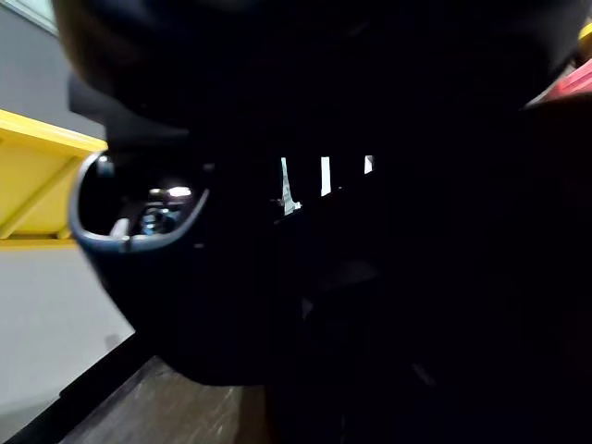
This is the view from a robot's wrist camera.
(1) Range to the surface at (99, 49)?
(a) 0.164 m (b) 0.079 m (c) 0.038 m
Solution: c
(2) Range to the surface at (149, 246)?
(a) 0.049 m (b) 0.026 m
Solution: a
(3) Range to the surface at (536, 41)?
(a) 0.042 m (b) 0.062 m
Solution: a
(4) Range to the surface at (418, 363)?
(a) 0.035 m (b) 0.060 m (c) 0.021 m (d) 0.012 m
Solution: b
(5) Range to the surface at (106, 67)?
(a) 0.039 m (b) 0.075 m
Solution: a
(6) Range to the surface at (361, 280)?
(a) 0.061 m (b) 0.037 m (c) 0.022 m (d) 0.102 m
Solution: a
(7) What depth does the camera see the surface at (351, 265) at?
(a) 0.022 m (b) 0.062 m (c) 0.037 m (d) 0.014 m
Solution: b
